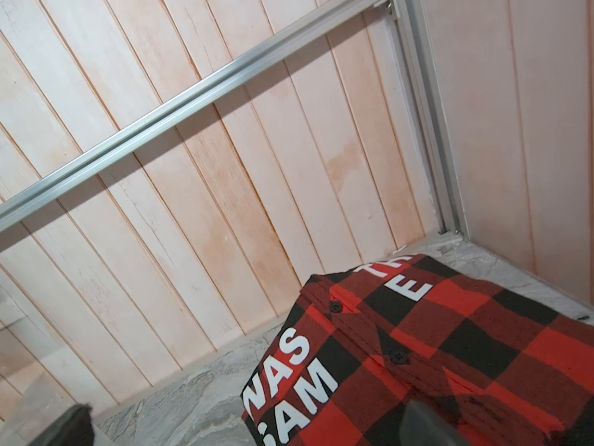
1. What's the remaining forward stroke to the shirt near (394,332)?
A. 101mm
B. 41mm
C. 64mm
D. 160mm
D
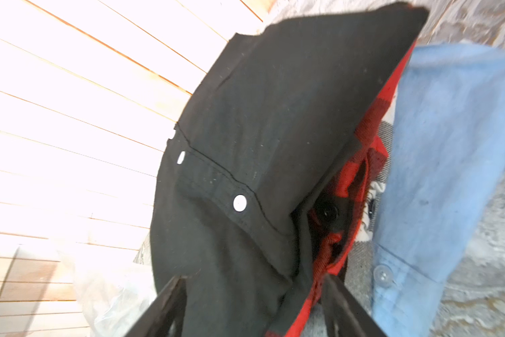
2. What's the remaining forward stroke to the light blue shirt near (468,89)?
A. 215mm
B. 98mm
B
